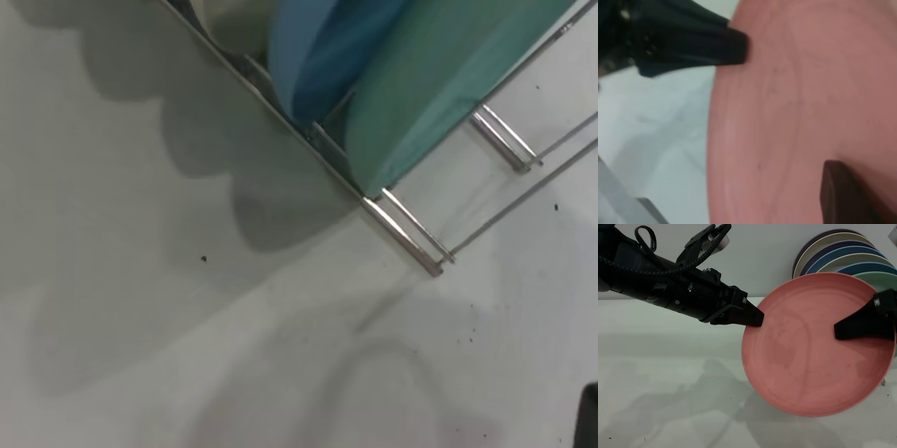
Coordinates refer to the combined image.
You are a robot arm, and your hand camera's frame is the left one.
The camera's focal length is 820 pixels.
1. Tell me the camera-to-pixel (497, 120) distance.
It's about 15.5 in away.
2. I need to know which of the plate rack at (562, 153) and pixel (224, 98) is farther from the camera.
The plate rack at (562, 153) is deeper.
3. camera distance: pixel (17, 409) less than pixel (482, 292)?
yep
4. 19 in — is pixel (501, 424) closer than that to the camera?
yep
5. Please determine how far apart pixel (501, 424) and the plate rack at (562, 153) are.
Best guess: 6.1 in.
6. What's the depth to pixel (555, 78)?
I'd say 17.0 in.
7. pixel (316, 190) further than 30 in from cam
nope
